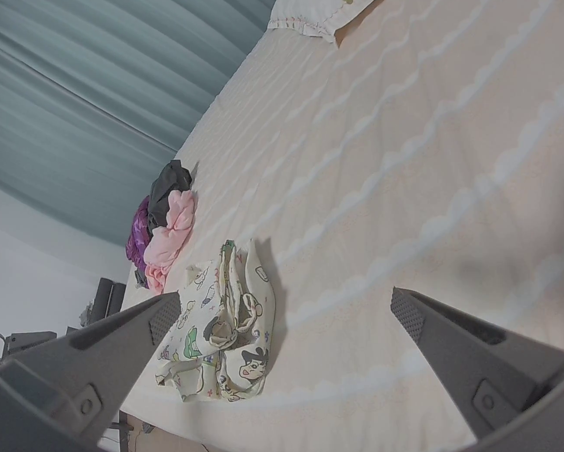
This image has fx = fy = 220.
Prompt: How far is the surface at x=227, y=5 from where the picture was taken? (Unit: mm)
Response: 954

Prompt: Which is farther from the spot the photo was taken from, the surface at x=237, y=303 or the surface at x=320, y=3?
Response: surface at x=320, y=3

Prompt: how far away is the surface at x=101, y=338 from the camera in this shot
(Unit: mm)
Response: 51

Prompt: So how far is the surface at x=320, y=3 from the surface at x=187, y=152? (Unit: mm)
Response: 1006

Prompt: Need depth of the surface at x=421, y=33 from the camera. (Unit: mm)
Response: 196

Prompt: From the surface at x=237, y=303, how far is the surface at x=129, y=186? (Unit: mm)
Response: 2160

Prompt: Taking the surface at x=187, y=152 as the closer one, how much farther is the surface at x=129, y=186? (Unit: mm)
Response: 735

